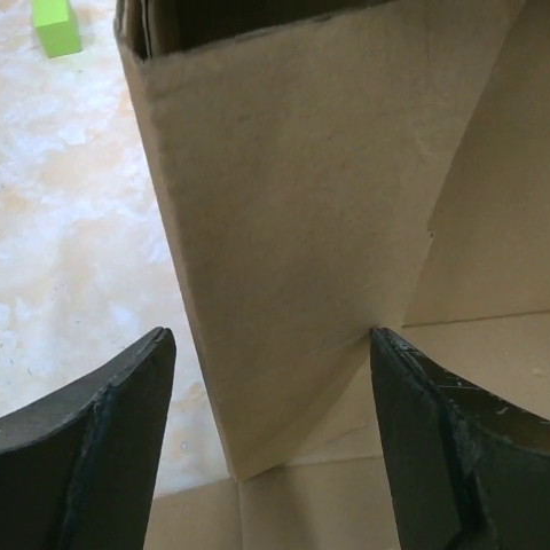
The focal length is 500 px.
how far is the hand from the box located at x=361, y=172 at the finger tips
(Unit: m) 0.066 m
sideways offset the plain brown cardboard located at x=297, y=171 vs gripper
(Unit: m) Right by 0.005 m
